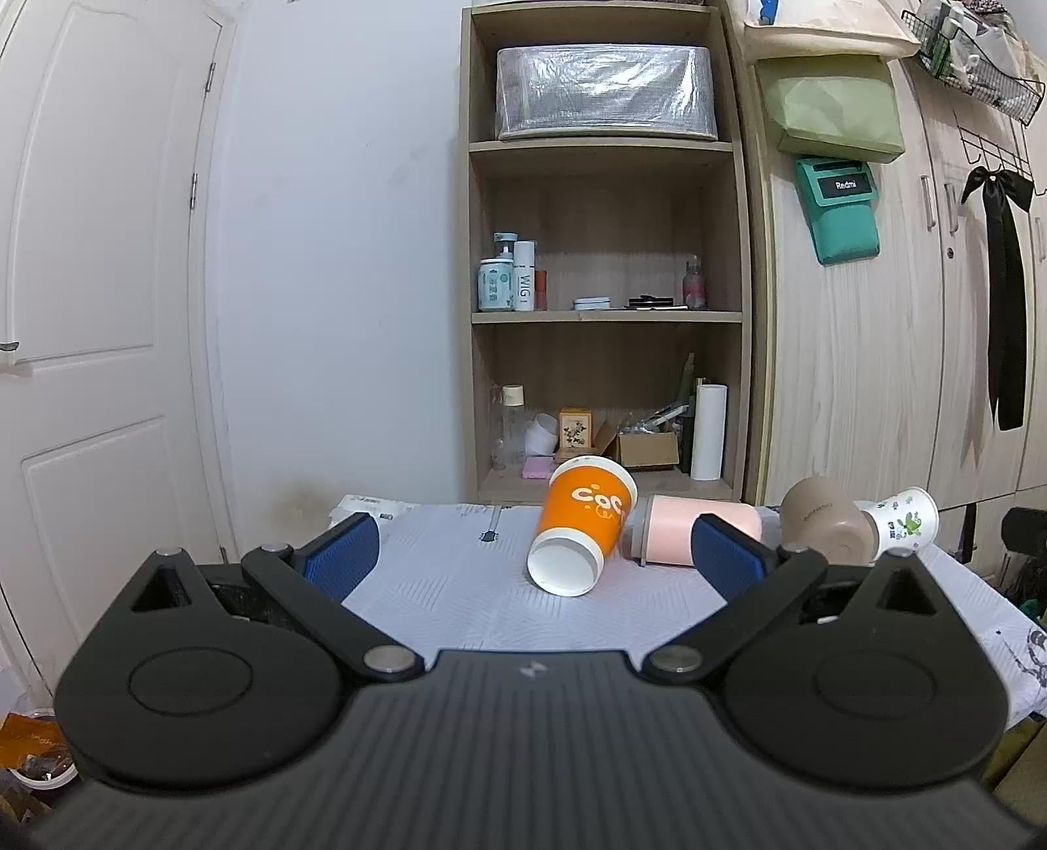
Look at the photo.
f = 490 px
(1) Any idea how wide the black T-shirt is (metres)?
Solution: I can't answer that: there isn't a black T-shirt in the photo.
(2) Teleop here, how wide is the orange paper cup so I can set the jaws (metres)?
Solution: 0.072 m.
